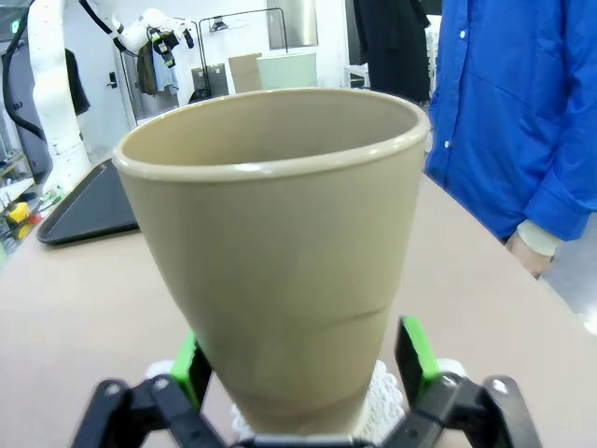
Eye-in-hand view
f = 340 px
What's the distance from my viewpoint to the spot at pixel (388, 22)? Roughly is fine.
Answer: about 183cm
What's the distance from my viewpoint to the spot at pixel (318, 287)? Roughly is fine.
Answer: about 7cm
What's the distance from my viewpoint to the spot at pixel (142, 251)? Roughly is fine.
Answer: about 33cm
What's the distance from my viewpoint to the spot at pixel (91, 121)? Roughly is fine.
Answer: about 353cm
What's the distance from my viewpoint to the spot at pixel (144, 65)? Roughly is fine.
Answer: about 321cm
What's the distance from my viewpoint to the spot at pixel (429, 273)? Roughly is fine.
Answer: about 26cm
